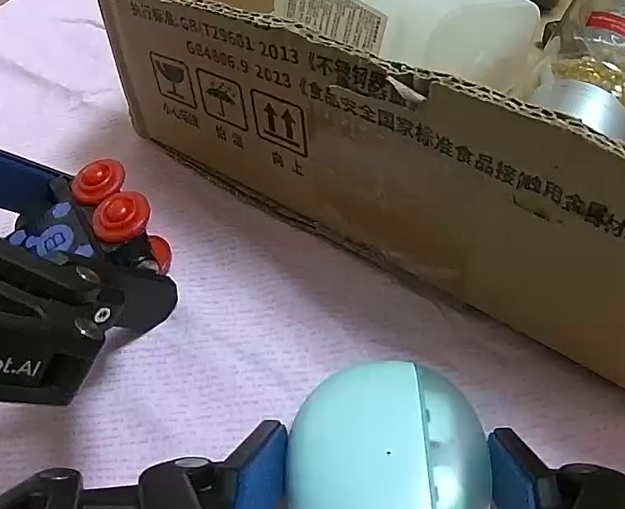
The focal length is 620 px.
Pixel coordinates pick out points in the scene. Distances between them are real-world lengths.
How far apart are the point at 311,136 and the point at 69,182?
3.34 inches

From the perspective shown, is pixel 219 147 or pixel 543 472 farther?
pixel 219 147

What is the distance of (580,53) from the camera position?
178 millimetres

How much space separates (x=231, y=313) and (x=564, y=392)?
0.104 metres

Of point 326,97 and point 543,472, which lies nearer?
point 543,472

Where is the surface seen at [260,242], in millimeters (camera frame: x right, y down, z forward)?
(-18, -4, 209)

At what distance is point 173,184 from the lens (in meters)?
0.230

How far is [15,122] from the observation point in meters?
0.267

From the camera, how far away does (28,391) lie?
0.119 meters

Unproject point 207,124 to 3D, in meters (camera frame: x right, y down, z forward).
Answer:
(-0.036, -0.044, 0.205)

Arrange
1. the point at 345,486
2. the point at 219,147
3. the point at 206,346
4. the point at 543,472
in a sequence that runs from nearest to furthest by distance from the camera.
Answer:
1. the point at 543,472
2. the point at 345,486
3. the point at 206,346
4. the point at 219,147

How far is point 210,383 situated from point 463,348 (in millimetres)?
75

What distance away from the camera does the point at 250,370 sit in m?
0.178

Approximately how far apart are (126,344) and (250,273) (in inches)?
1.83

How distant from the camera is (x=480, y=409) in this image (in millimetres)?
164

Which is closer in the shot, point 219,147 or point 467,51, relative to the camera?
point 467,51

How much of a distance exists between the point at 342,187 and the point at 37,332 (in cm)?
9.8

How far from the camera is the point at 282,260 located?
203 mm

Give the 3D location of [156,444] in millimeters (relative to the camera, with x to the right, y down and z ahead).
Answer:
(-45, 53, 165)

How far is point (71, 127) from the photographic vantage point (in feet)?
0.848

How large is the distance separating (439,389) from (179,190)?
0.439ft

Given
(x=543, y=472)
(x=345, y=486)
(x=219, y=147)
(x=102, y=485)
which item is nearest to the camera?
(x=543, y=472)

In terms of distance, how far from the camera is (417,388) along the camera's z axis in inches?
5.19
